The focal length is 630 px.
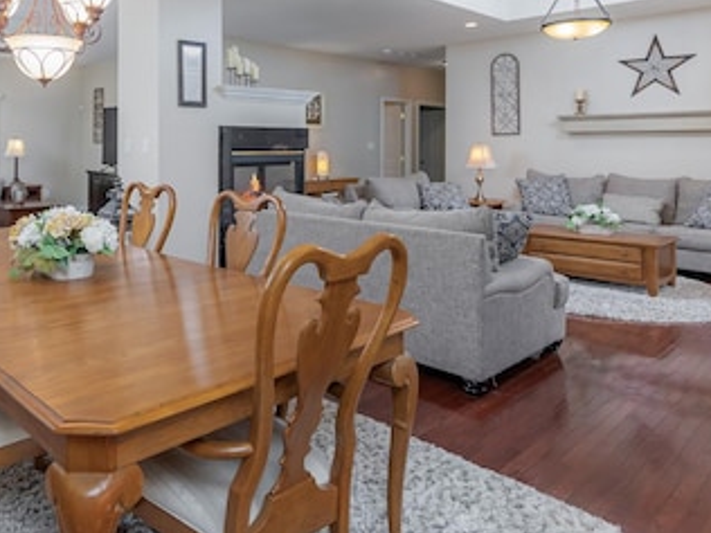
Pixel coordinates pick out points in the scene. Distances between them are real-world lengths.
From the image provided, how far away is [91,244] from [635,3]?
20.5 ft

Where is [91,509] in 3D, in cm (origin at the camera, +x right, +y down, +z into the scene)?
(-47, 43, 107)

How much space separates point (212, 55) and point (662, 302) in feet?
12.6

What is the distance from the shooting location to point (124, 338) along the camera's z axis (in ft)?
4.89

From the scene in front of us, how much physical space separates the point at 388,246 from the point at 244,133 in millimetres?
3945

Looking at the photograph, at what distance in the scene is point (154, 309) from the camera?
5.84 ft

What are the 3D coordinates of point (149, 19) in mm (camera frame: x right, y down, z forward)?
(-1508, -1817, 4323)

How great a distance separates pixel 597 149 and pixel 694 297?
287cm

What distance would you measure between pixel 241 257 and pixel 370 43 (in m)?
6.58

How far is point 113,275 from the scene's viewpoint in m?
2.23

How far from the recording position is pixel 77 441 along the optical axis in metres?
1.07

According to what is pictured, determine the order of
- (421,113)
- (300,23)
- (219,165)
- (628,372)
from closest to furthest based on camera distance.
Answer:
(628,372) → (219,165) → (300,23) → (421,113)

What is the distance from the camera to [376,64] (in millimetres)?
9955

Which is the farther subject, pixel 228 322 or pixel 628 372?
pixel 628 372

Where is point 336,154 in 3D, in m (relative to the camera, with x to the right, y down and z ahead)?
(-0.35, -1.66, 9.31)

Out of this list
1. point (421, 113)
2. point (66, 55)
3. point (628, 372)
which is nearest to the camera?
point (66, 55)

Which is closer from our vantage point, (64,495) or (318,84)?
(64,495)

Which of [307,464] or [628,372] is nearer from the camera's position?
[307,464]

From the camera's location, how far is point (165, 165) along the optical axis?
4452 mm

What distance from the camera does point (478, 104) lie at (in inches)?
342

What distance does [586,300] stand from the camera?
536 cm

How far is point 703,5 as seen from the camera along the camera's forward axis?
688 centimetres

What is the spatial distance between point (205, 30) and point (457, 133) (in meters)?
4.91
